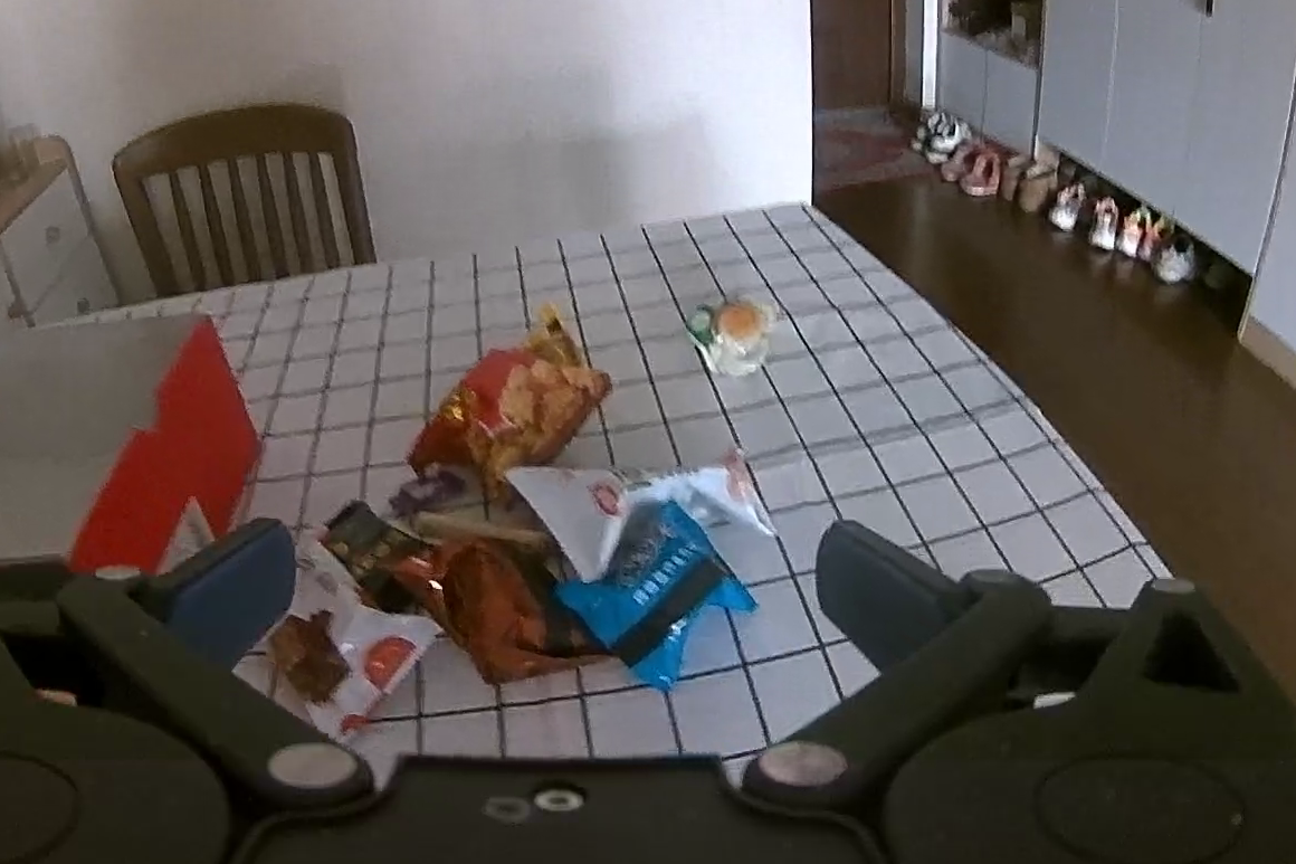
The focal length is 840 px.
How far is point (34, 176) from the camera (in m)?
1.11
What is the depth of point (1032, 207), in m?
2.22
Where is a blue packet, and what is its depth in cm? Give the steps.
Pixel: (668, 572)
Endpoints: (607, 646), (710, 543)
Size in pixels = √((710 - 607)² + (646 - 543)²) = 146 px
Actual size ≈ 6.6 cm
Depth = focal length · actual size / size in pixels = 840 · 6.6 / 146 = 38.0 cm
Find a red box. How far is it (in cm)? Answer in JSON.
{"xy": [160, 466], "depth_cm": 39.1}
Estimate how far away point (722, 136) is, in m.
1.36
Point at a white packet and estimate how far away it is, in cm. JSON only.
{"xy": [581, 506], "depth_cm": 37.1}
